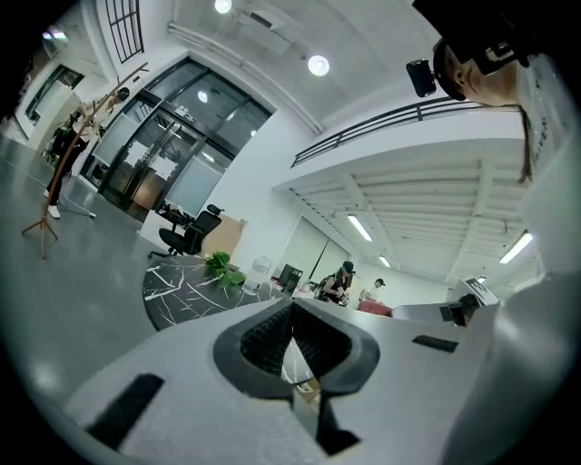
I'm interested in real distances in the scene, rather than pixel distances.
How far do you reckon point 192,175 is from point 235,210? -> 1.361 metres
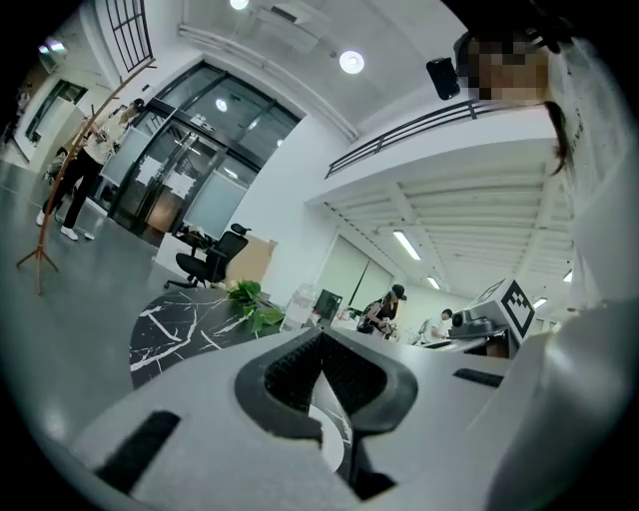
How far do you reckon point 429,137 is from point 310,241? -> 2.919 metres
